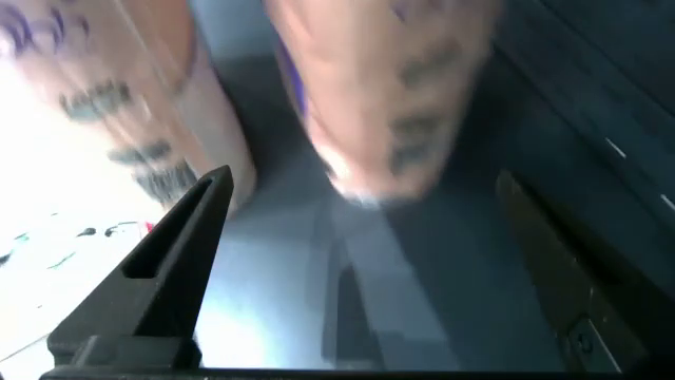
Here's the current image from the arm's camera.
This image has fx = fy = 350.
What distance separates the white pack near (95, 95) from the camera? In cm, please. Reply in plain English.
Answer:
Roughly 12.2cm.
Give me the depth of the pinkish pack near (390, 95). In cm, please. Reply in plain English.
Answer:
Maybe 14.4cm.
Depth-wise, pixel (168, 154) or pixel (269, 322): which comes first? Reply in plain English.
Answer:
Pretty sure it's pixel (168, 154).
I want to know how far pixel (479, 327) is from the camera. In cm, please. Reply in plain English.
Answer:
Depth: 19.1cm.
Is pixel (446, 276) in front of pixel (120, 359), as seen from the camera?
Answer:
Nope.
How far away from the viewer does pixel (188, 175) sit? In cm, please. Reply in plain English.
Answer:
About 18.1cm from the camera.
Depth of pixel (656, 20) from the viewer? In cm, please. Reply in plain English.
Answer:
Somewhere near 17.9cm.
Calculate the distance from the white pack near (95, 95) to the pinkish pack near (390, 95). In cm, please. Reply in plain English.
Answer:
~10.9cm
